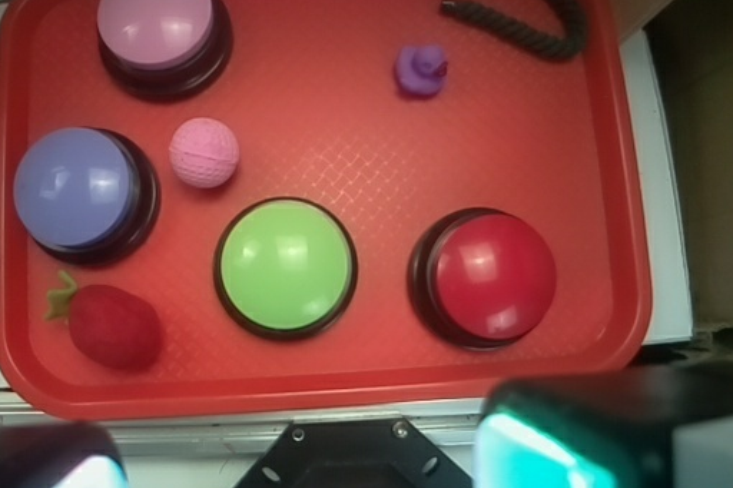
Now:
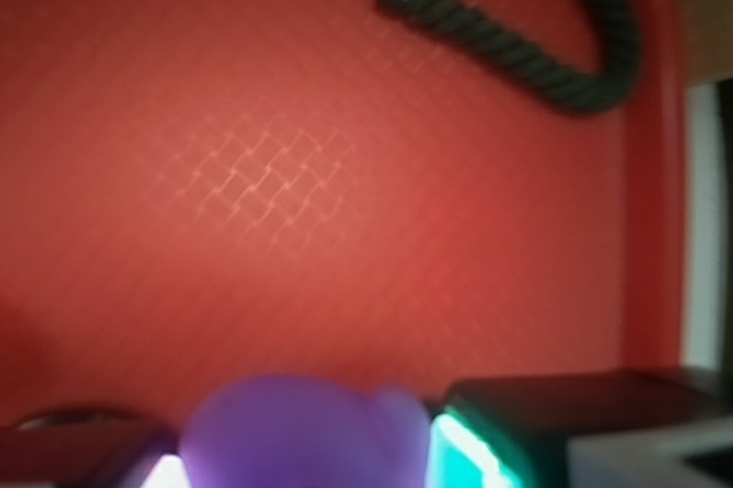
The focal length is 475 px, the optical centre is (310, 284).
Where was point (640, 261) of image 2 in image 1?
[604, 137]
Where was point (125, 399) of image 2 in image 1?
[310, 197]
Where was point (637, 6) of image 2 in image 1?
[582, 2]
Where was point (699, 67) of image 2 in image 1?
[622, 25]
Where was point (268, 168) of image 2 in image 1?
[386, 85]
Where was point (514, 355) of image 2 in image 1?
[529, 192]
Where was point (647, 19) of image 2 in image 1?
[589, 7]
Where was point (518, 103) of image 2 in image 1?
[519, 55]
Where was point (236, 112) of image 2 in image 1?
[371, 59]
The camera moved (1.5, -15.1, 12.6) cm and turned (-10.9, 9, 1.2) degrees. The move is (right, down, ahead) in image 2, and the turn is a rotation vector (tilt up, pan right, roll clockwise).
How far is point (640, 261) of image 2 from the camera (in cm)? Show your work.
In image 1: (604, 137)
Lens distortion: too large to triangulate
Estimated depth ≈ 18.1 cm
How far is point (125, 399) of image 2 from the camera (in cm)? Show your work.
In image 1: (310, 197)
Lens distortion: small
With the camera's turn undone = (310, 197) rotated by (10.9, -9, -1.2) degrees = (229, 98)
Parallax in y = 98 − 399 = -301 px
Pixels from centre = 98 − 284 = -186 px
Depth = (focal length × move down − pixels from centre × move ahead) ÷ parallax = (475 × (-15.1) − (-186) × 12.6) ÷ (-301) = (-7172.5 − (-2343.6)) ÷ (-301) = -4828.9 ÷ (-301) = 16.0 cm
